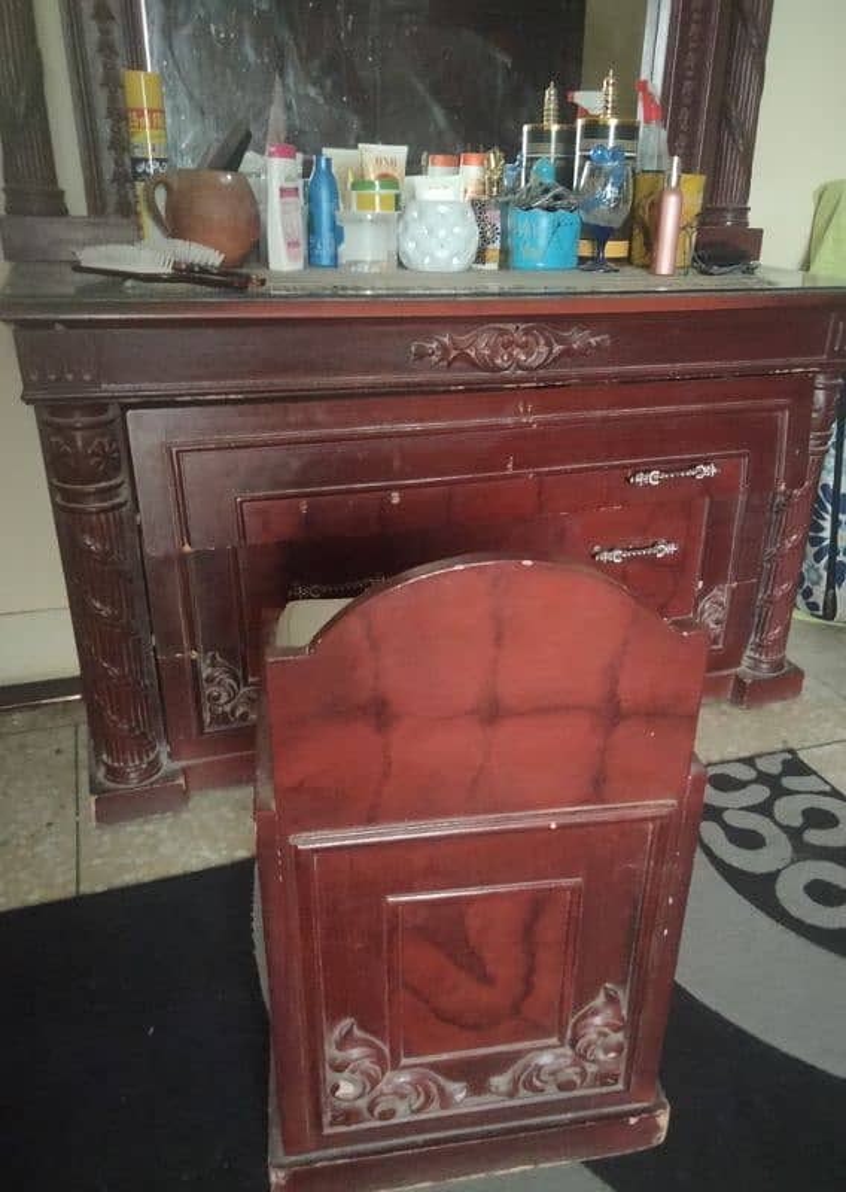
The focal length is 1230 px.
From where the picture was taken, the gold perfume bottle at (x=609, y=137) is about 1.82 m away.
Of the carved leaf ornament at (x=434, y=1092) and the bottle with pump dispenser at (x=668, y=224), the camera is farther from the bottle with pump dispenser.
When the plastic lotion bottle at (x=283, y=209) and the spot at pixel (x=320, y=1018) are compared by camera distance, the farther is the plastic lotion bottle at (x=283, y=209).
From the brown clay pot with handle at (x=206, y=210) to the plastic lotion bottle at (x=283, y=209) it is 0.10 m.
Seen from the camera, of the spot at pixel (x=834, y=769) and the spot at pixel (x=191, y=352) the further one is the spot at pixel (x=834, y=769).
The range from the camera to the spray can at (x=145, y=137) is 1.66 m.
